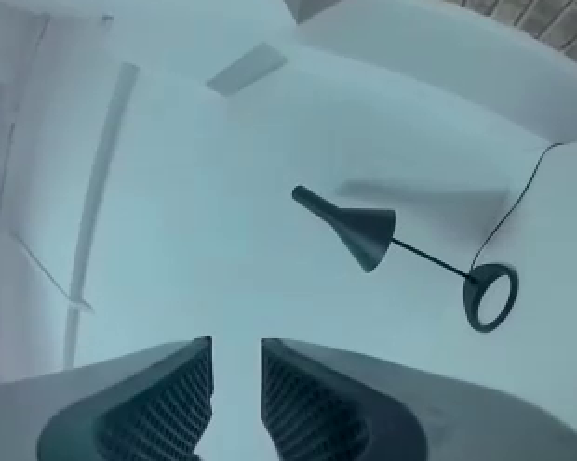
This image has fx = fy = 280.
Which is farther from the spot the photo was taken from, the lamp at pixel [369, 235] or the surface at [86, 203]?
surface at [86, 203]
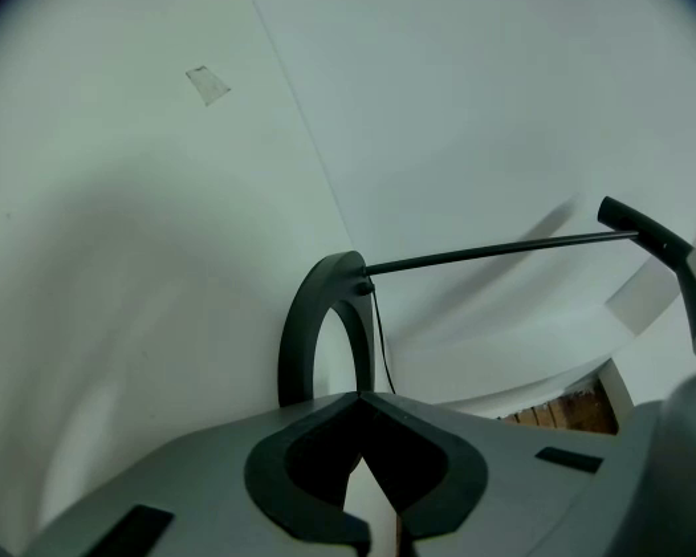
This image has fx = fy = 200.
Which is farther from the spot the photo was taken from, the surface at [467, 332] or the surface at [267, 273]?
surface at [467, 332]
